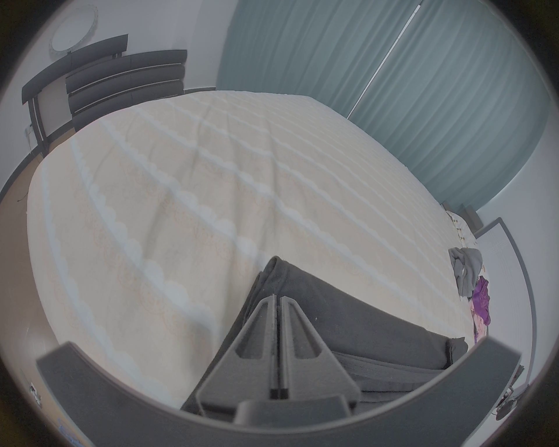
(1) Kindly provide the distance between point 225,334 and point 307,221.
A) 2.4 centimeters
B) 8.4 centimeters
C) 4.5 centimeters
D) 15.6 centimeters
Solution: D
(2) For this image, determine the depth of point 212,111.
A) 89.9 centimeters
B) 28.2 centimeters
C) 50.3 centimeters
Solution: B
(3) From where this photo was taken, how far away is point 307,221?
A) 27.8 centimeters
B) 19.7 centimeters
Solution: B
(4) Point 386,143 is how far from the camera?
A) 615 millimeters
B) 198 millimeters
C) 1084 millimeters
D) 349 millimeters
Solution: C
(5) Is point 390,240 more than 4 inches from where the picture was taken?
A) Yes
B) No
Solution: A
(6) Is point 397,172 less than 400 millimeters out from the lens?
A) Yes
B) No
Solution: B
